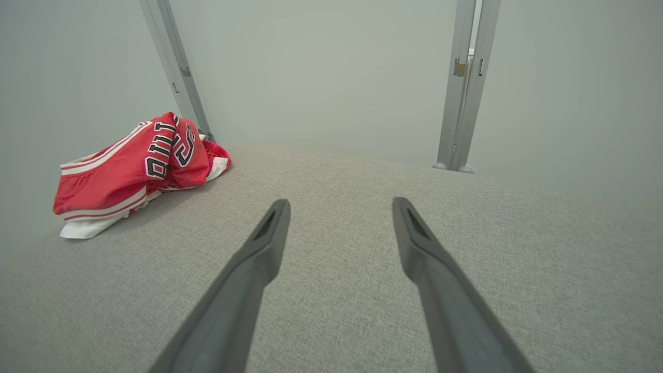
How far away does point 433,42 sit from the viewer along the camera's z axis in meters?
0.583

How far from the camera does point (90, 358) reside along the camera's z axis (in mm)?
211

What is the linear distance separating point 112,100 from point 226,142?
16.73 inches

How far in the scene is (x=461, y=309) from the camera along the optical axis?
0.205 ft

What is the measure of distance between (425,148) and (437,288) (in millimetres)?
696

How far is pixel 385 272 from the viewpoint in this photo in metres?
0.240

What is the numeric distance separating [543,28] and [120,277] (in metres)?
0.794

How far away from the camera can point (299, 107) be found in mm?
853

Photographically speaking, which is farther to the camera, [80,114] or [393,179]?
[80,114]

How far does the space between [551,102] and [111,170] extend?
81.0cm

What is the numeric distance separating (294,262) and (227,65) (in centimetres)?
90.1

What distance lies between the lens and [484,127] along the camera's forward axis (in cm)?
61.5

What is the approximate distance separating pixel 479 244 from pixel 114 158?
48.4 cm

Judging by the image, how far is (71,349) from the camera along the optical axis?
219mm

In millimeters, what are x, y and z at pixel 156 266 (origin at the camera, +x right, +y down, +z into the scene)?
(-196, 92, 282)

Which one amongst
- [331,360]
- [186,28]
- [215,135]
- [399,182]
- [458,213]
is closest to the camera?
[331,360]

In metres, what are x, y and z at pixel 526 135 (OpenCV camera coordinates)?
(0.451, -0.113, 0.578)

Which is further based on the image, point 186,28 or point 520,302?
point 186,28

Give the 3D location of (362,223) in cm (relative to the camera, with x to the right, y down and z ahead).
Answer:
(3.8, 4.6, 30.2)

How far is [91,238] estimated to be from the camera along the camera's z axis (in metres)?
0.341

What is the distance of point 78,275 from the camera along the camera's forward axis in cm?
28.7

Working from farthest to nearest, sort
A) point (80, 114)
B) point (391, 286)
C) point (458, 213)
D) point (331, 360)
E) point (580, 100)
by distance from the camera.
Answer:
point (80, 114), point (580, 100), point (458, 213), point (391, 286), point (331, 360)

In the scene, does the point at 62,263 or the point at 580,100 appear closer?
the point at 62,263
